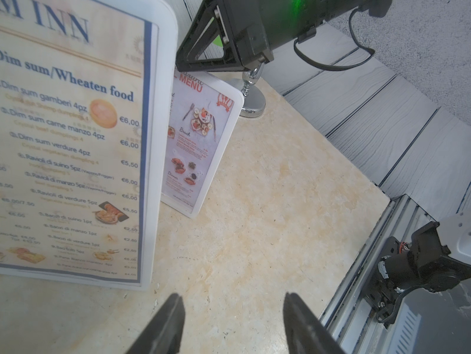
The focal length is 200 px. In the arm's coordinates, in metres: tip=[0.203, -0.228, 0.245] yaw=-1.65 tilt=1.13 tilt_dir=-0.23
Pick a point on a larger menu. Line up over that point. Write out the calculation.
Larger menu: pixel (46, 137)
Where the gripper would land: (177, 329)
Gap right in the picture ≈ -0.134 m
Gap up in the picture ≈ 0.102 m
Picture right, in the arm's axes = (cos(yaw), sin(yaw)) = (cos(-1.65), sin(-1.65)) = (-0.079, -0.997)
Picture up, in the arm's axes = (-sin(yaw), cos(yaw)) = (0.997, -0.079)
Move = gap right × picture right + gap up × picture up = -0.134 × (-0.079, -0.997) + 0.102 × (0.997, -0.079) = (0.112, 0.126) m
Goal = tip + move = (0.203, -0.228) + (0.112, 0.126) = (0.315, -0.102) m
Length of the move = √(0.112² + 0.126²) = 0.169 m
Lined up already (within 0.02 m)? 0.169 ≥ 0.02, so no
